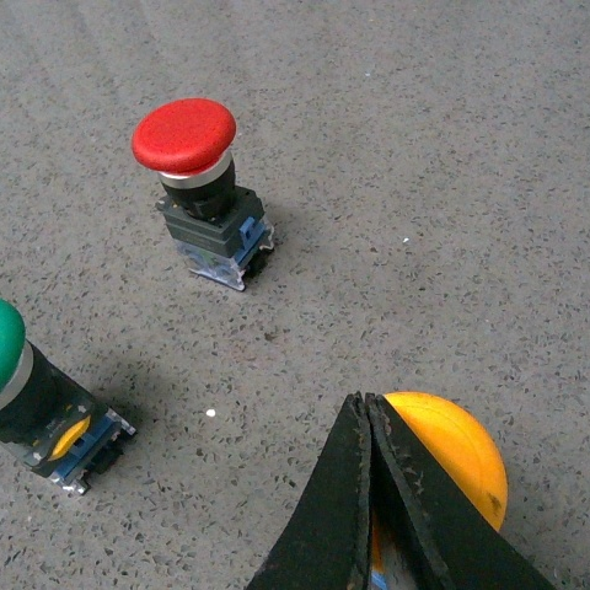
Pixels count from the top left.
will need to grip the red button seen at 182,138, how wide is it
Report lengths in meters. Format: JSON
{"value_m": 0.035}
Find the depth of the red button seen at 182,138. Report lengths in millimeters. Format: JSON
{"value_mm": 166}
